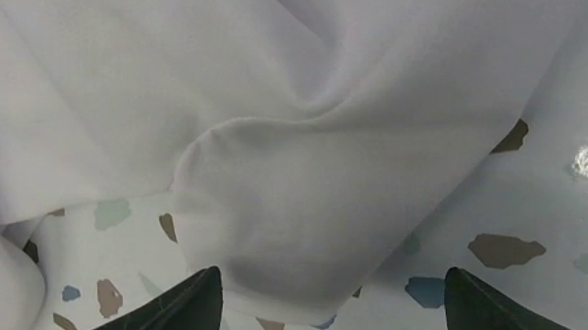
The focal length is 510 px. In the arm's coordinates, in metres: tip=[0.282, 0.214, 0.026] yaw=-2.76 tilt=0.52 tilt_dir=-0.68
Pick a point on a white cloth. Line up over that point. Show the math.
White cloth: pixel (305, 66)
Going straight down, the gripper lands at: (337, 270)
Offset right in the image ≈ 0.001 m
Offset up in the image ≈ 0.063 m
Image right, in the arm's axes = (cos(yaw), sin(yaw)) = (cos(-2.76), sin(-2.76)) = (-0.928, -0.372)
Image up, in the arm's axes = (-sin(yaw), cos(yaw)) = (0.372, -0.928)
Move = offset right × image right + offset up × image up = 0.001 × (-0.928, -0.372) + 0.063 × (0.372, -0.928) = (0.023, -0.059) m
Goal = tip + move = (0.282, 0.214) + (0.023, -0.059) = (0.305, 0.155) m
Distance to move = √(0.023² + (-0.059)²) = 0.063 m
Lined up to begin with (within 0.02 m)? 0.063 ≥ 0.02, so no
